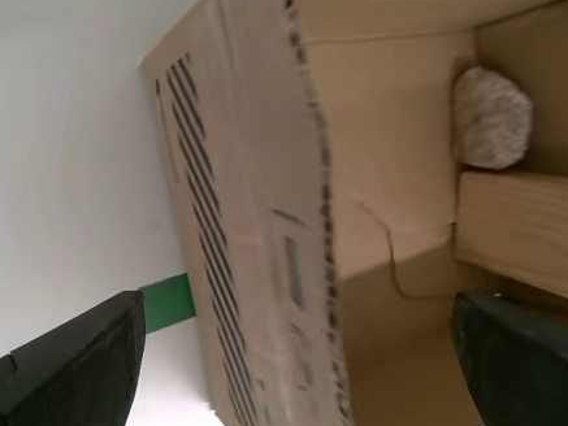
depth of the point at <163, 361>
27.1 cm
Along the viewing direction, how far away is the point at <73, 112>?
24.4 cm
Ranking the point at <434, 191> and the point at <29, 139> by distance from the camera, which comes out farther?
The point at <434, 191>
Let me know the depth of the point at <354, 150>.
31.5 cm
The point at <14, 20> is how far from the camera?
23.0 cm
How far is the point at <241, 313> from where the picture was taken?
20.6 cm
